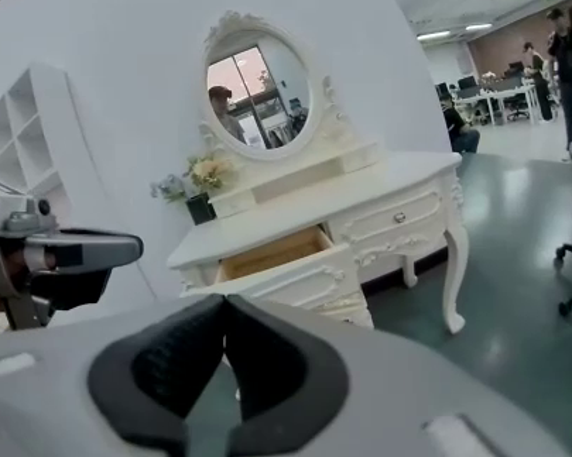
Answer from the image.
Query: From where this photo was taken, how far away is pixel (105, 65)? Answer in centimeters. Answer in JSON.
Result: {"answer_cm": 64.6}
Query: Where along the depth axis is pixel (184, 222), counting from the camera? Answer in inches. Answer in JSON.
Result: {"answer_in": 39.2}
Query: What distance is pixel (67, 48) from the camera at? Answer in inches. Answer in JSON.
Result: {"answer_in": 21.2}
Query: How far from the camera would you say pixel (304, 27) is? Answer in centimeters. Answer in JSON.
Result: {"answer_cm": 73.9}
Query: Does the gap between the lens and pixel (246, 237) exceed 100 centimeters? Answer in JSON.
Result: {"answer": false}
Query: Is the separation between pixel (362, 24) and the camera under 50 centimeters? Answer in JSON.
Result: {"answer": false}
